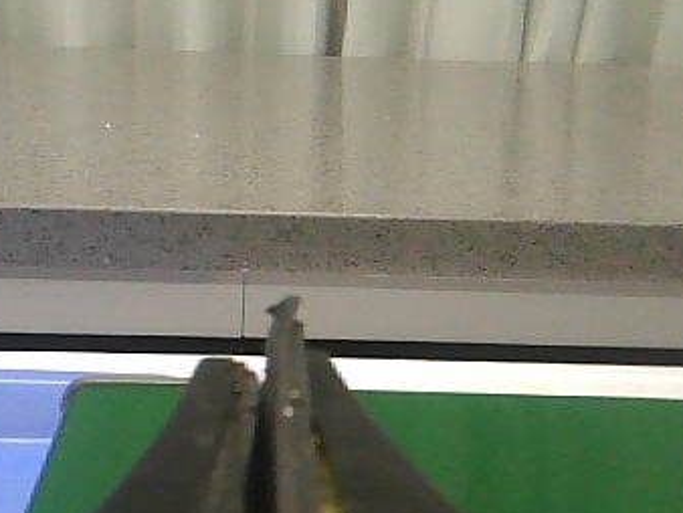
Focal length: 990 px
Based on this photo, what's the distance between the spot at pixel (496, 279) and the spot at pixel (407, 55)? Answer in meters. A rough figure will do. Approximately 0.63 m
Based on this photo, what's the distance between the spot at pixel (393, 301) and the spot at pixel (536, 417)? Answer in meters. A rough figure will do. Approximately 0.20 m
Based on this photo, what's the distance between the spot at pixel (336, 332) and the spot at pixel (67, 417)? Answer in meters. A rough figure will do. Approximately 0.25 m
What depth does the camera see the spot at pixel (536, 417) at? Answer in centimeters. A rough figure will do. Approximately 44 cm
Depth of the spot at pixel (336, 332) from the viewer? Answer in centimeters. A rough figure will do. Approximately 63 cm
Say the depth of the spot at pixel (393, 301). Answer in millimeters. Approximately 623 mm
